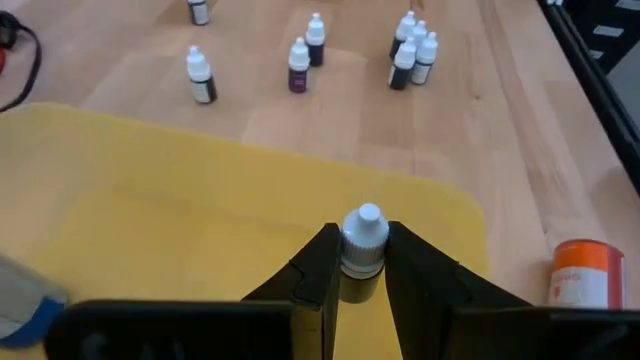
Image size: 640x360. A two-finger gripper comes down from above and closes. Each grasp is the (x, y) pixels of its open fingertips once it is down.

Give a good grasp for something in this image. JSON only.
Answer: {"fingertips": [[286, 84], [311, 65]]}

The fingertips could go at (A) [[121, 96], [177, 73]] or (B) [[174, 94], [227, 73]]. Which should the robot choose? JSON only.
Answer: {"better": "B", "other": "misses"}

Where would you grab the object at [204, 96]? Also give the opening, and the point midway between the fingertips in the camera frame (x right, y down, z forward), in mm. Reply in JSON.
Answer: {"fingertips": [[179, 88], [227, 81]], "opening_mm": 39, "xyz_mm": [-100, -83, 270]}

